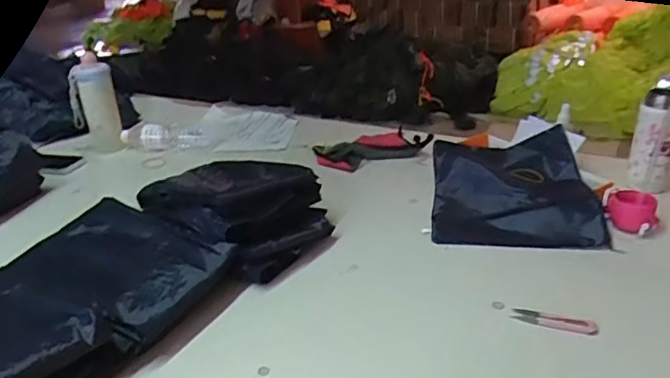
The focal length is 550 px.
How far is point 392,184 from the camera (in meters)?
1.068

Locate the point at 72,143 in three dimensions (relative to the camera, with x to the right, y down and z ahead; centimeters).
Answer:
(-65.5, -11.4, 137.6)

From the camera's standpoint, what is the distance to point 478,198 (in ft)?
3.221

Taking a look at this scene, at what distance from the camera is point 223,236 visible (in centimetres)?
80.8

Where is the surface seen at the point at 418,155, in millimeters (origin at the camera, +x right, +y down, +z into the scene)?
(187, -74, 1236)

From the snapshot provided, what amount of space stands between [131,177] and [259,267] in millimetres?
515

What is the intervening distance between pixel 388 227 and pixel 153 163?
60.0cm

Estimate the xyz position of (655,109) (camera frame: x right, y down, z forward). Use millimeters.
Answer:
(577, -143, 992)

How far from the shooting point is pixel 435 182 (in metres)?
1.048

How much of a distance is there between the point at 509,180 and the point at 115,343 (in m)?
0.730

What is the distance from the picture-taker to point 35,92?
4.808ft

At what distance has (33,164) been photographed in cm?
112.1

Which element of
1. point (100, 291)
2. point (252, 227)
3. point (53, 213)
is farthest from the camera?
point (53, 213)

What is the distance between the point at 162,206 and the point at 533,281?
0.622m

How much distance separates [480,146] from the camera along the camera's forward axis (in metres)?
1.184

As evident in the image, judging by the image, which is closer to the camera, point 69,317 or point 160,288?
point 69,317

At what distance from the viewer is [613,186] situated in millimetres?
963

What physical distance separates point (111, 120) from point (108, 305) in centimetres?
73.2

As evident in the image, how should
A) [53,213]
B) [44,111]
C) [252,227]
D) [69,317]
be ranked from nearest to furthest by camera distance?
[69,317] < [252,227] < [53,213] < [44,111]

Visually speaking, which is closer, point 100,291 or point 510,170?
point 100,291

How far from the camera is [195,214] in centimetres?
84.7

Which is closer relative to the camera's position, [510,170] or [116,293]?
[116,293]
